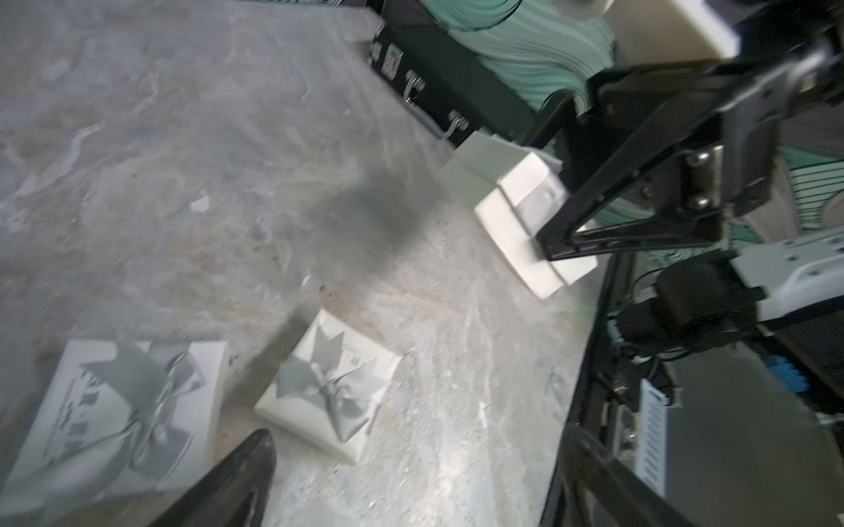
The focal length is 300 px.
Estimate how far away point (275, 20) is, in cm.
46.7
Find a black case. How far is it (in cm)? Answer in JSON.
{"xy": [449, 90], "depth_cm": 46.7}
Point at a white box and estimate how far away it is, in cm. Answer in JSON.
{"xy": [502, 178], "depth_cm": 14.2}
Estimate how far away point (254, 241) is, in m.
0.27
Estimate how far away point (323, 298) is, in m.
0.27
